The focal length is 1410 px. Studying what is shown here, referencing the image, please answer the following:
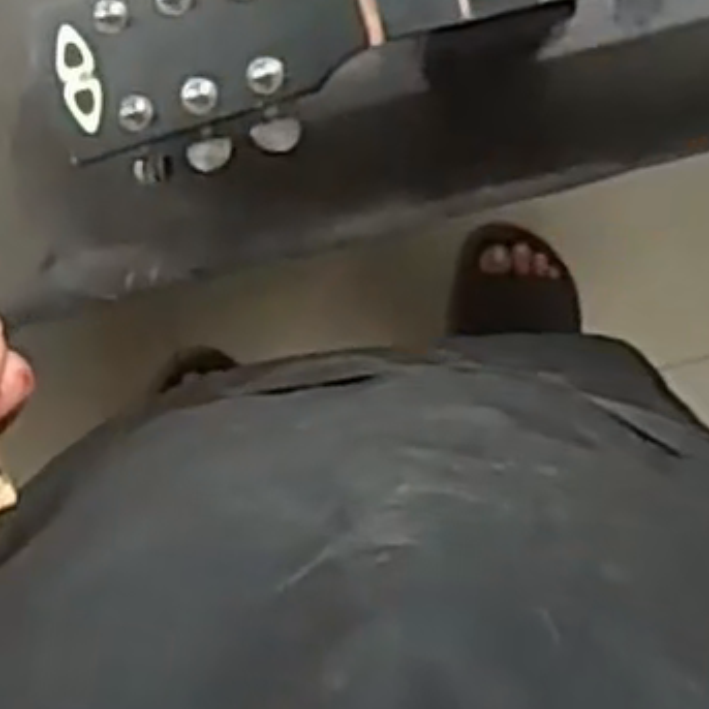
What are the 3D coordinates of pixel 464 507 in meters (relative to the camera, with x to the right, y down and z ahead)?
(0.025, 0.035, 0.323)

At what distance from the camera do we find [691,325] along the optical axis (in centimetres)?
151.0

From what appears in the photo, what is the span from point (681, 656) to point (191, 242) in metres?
0.49

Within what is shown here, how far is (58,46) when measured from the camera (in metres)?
0.66

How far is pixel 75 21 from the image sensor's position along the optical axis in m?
0.65

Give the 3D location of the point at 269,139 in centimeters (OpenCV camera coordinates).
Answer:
(-4.0, -10.0, 65.7)

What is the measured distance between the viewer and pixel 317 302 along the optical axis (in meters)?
1.46

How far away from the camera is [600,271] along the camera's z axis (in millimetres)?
1529

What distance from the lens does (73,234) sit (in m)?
0.74

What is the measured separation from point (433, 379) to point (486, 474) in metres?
0.13

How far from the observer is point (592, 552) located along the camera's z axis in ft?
1.03

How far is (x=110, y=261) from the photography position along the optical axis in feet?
2.41

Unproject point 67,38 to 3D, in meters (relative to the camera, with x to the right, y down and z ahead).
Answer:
(-0.134, -0.148, 0.653)

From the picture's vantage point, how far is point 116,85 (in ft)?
2.14

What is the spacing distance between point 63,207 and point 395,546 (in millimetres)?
487

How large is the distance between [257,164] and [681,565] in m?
0.38
